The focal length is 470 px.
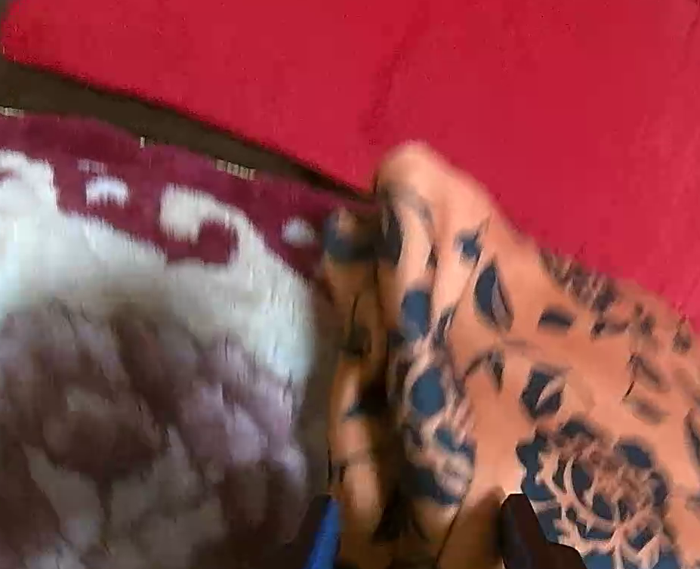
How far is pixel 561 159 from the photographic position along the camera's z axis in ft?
1.13

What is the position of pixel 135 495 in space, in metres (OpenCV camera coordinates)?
(-0.068, 0.059, 0.121)

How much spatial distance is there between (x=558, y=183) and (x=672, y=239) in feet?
0.55

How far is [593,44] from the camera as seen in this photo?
0.31 metres

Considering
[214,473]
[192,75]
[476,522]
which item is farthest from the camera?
[192,75]

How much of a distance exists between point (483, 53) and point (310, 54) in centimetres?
12.2

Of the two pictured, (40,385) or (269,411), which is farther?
(269,411)

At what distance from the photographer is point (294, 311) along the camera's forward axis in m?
0.19

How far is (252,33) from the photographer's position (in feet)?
0.86

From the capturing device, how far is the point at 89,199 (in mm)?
172

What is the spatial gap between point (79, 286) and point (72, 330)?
18 mm

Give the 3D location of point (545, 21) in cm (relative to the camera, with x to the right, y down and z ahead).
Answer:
(13.8, -21.4, 30.0)

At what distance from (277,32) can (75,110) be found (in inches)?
5.12

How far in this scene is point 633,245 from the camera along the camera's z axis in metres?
0.39

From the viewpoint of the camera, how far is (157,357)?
150 mm

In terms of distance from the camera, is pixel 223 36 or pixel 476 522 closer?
pixel 476 522

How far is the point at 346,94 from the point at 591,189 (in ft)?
0.72

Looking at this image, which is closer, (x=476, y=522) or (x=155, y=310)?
(x=476, y=522)

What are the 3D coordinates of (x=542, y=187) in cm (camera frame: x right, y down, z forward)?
(15.0, -8.4, 34.9)

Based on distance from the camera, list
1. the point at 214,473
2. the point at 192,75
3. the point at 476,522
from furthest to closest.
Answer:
the point at 192,75 > the point at 214,473 > the point at 476,522

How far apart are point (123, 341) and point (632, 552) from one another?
18.6cm

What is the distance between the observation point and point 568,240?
37.2cm

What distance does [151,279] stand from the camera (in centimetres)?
16.5
